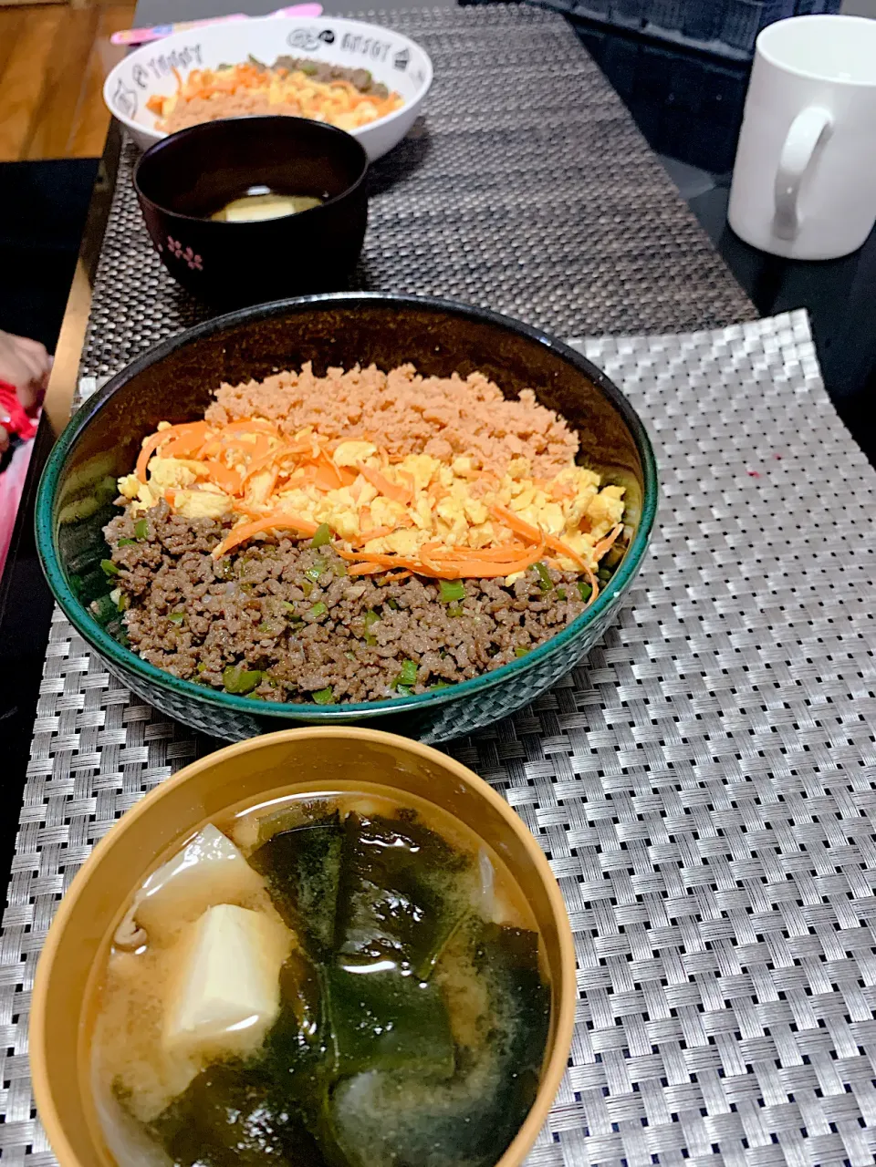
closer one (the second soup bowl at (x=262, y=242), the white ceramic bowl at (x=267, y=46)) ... the second soup bowl
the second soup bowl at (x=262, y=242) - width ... 9.4 centimeters
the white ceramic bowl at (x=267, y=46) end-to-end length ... 16.7 centimeters
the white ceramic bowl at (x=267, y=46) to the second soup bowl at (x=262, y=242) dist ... 23.9 centimeters
